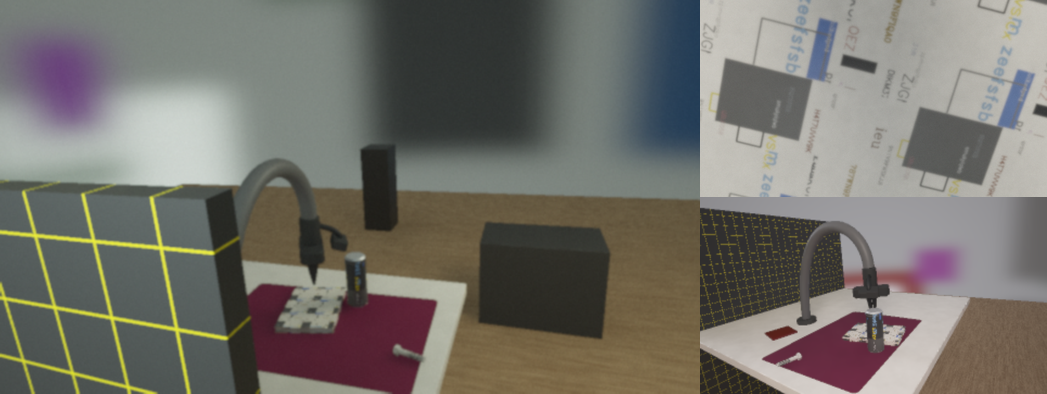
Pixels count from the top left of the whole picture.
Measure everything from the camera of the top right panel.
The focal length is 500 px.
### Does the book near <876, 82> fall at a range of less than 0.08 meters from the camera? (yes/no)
No.

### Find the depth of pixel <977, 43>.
Roughly 0.157 meters.

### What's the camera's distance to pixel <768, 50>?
Roughly 0.160 meters.

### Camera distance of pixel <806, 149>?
Roughly 0.173 meters.

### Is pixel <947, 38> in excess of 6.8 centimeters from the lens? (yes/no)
Yes.

